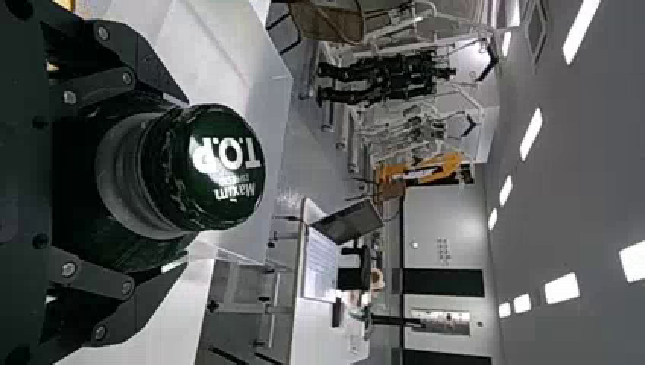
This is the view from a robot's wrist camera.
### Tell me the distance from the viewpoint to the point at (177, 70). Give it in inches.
15.8 in or so.

